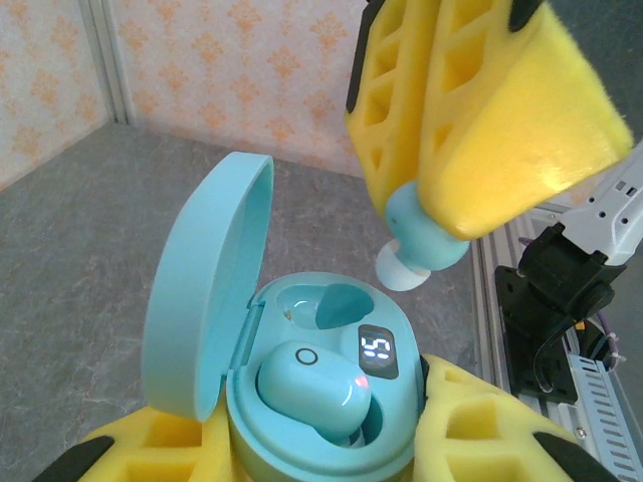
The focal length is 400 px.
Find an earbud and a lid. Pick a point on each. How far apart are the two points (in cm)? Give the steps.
Earbud: pixel (306, 382), depth ≈ 6.7 cm
Lid: pixel (208, 268), depth ≈ 5.2 cm
Difference across the image ≈ 2.4 cm
Depth difference = 6.7 - 5.2 = 1.5 cm
Total distance = √(difference across the image² + depth difference²) = √(2.4² + 1.5²) = 2.8 cm
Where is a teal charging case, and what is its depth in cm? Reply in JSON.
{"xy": [224, 218], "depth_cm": 5.8}
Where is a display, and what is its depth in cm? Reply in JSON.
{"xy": [378, 360], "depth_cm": 8.2}
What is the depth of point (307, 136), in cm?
75.7
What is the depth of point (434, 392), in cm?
7.2
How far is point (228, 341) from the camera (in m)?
0.079
